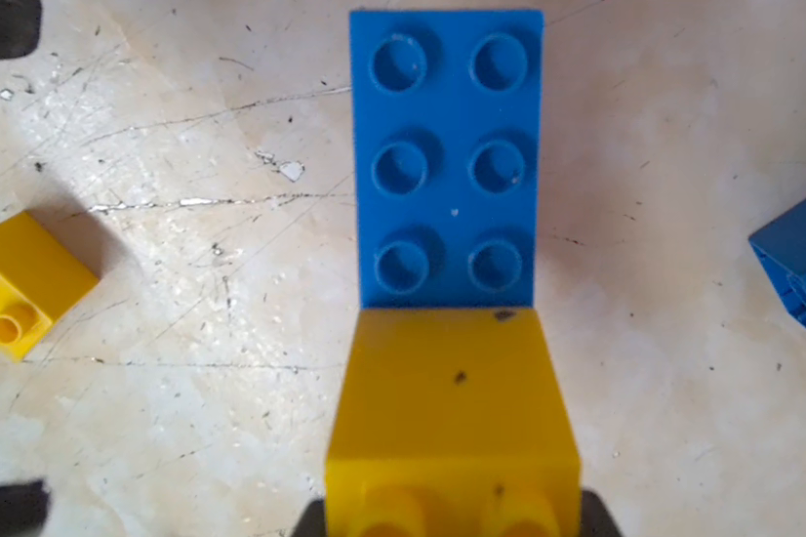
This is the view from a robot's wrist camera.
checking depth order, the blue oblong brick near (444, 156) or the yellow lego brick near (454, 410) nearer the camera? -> yellow lego brick
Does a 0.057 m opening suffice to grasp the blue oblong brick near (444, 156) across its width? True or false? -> true
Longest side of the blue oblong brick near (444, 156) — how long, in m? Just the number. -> 0.047
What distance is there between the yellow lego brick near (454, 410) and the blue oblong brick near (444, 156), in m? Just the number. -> 0.039
